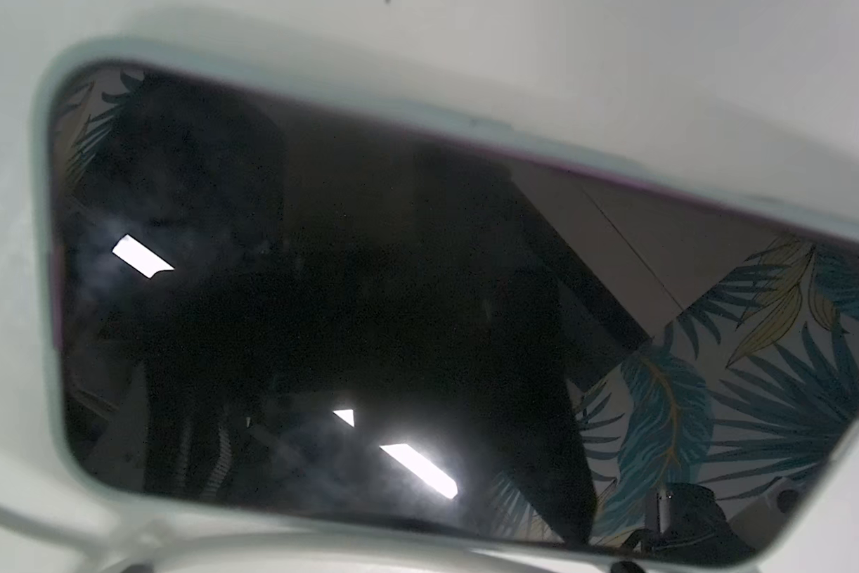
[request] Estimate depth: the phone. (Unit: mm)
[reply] 83 mm.
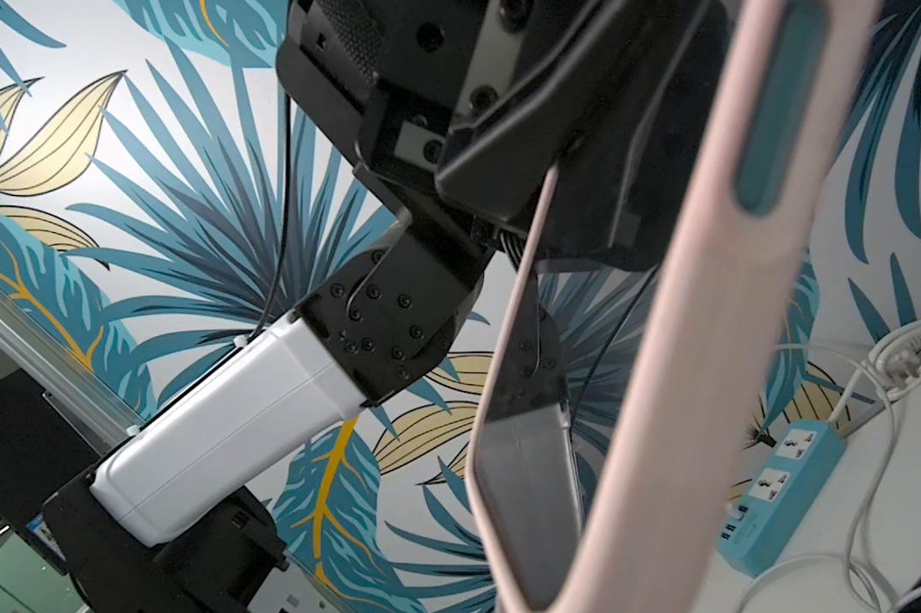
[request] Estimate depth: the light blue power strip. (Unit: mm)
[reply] 555 mm.
